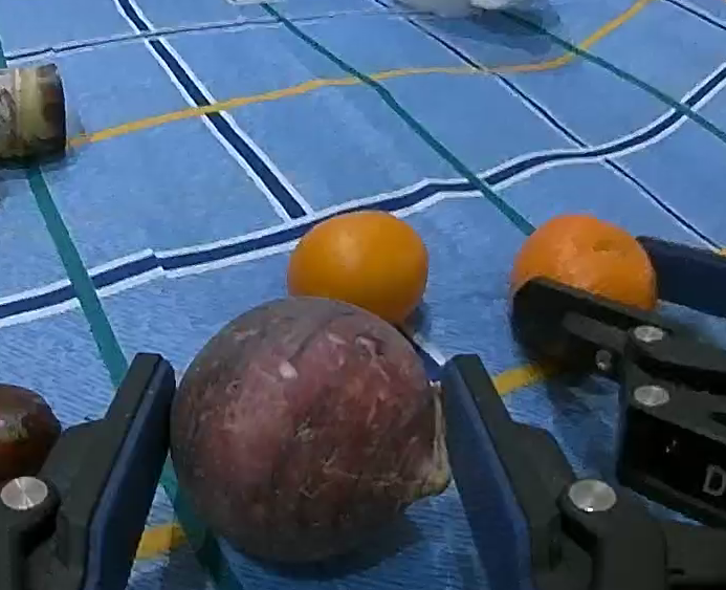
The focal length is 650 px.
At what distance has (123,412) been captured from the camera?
0.321ft

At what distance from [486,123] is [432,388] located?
191 millimetres

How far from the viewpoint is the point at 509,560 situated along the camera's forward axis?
80 millimetres

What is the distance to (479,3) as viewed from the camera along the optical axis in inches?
14.59

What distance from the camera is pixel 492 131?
10.86 inches

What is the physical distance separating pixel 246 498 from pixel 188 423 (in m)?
0.016

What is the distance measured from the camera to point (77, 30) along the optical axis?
0.924ft

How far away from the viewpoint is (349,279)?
0.539ft

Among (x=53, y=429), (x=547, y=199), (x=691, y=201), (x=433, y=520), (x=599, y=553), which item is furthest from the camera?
(x=691, y=201)

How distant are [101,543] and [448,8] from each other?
381mm

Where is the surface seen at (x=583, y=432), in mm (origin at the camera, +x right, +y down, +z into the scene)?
(61, 39, 170)

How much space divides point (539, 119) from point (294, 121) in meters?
0.122

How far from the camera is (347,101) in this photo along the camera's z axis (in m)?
0.268

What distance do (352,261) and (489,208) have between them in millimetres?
88

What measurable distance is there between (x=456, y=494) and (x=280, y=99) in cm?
18.1

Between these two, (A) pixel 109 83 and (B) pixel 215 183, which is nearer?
(B) pixel 215 183

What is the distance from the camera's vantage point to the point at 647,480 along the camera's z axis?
0.362ft

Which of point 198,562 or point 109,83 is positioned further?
point 109,83

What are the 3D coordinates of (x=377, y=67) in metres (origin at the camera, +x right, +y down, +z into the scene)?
(0.008, -0.109, 0.299)

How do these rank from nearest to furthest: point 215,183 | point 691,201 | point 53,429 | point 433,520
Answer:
point 53,429, point 433,520, point 215,183, point 691,201

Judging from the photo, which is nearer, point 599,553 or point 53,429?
point 599,553

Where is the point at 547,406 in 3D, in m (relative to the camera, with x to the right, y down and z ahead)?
(0.052, 0.032, 0.174)

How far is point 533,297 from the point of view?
0.569 ft
